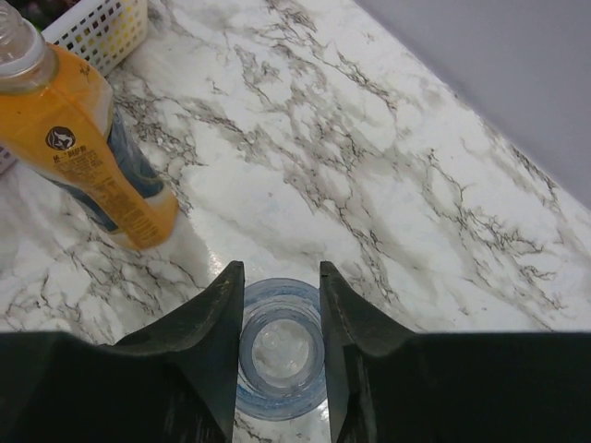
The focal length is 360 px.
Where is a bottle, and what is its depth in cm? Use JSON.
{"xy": [62, 126], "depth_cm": 17.7}
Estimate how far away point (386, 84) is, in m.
0.420
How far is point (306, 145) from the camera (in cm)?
38.4
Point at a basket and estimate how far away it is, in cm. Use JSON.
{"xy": [102, 31], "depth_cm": 33.3}
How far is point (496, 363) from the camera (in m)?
0.032
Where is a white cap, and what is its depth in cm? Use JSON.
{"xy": [21, 41], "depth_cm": 15.0}
